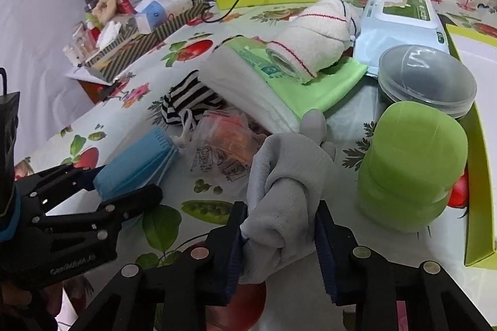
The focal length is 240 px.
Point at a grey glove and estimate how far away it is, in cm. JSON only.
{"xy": [290, 178], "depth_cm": 10.8}
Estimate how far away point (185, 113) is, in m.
0.203
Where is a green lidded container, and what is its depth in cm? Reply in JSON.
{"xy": [413, 166], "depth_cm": 8.7}
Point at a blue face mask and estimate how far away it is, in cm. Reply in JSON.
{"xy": [140, 166], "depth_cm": 16.3}
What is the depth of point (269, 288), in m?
0.119
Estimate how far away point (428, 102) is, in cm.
10.8
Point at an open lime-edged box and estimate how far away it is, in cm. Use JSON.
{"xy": [478, 193], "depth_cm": 10.7}
